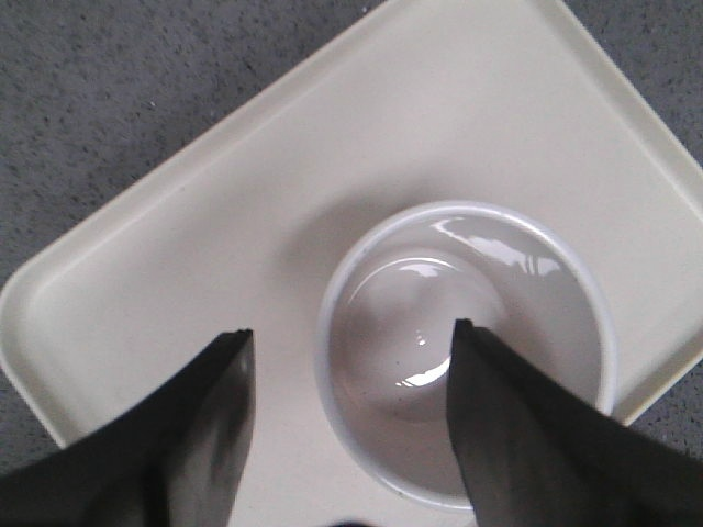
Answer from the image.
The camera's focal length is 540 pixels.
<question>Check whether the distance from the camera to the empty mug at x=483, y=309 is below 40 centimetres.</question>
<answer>Yes</answer>
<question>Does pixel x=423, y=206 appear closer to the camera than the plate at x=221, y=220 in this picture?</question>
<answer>Yes</answer>
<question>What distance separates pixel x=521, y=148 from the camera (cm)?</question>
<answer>Roughly 26.6 centimetres</answer>
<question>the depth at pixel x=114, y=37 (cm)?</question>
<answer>Roughly 26.4 centimetres</answer>
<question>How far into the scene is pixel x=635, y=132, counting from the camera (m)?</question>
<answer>Roughly 0.269 metres</answer>
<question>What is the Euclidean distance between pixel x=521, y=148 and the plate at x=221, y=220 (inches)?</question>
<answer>Roughly 5.9 inches</answer>
